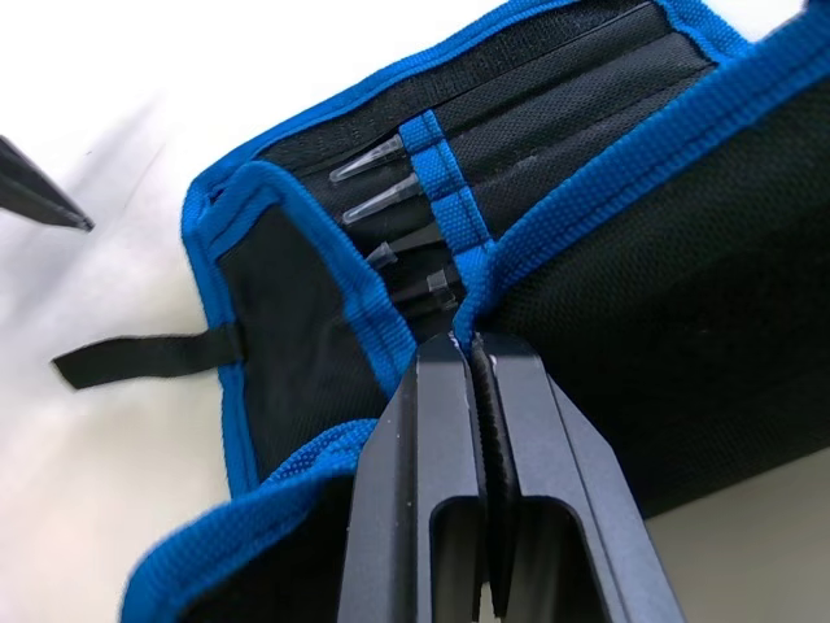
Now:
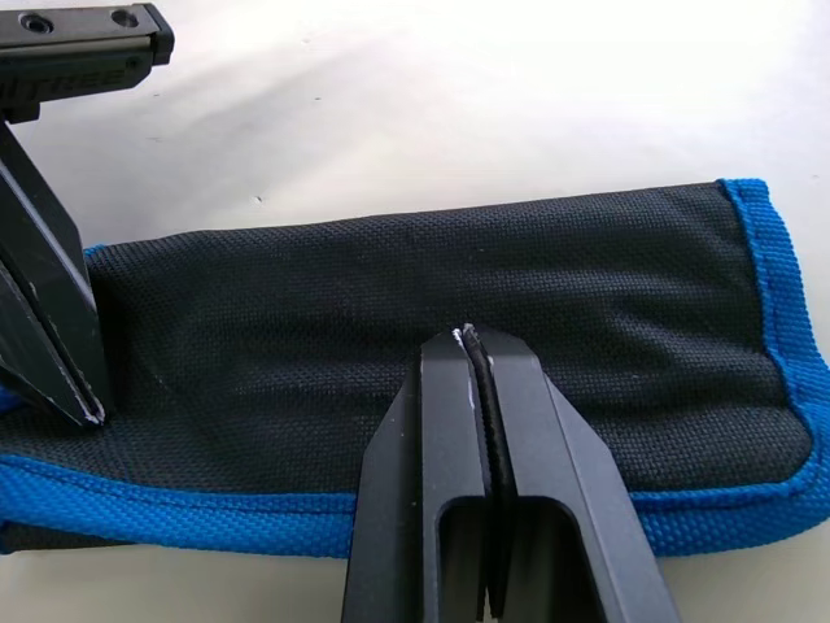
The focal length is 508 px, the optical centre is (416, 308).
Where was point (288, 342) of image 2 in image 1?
hidden
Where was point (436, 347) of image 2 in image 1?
on the gripper
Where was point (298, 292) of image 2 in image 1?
hidden
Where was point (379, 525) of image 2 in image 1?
on the gripper
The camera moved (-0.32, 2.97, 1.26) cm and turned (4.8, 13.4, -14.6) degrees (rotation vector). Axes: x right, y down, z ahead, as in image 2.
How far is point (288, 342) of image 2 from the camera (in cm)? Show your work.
Same point in image 1: hidden, so can't triangulate
Estimated depth ≈ 10.9 cm
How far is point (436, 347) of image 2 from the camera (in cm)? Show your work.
Same point in image 1: it moves with the camera, so can't triangulate
Estimated depth ≈ 8.5 cm
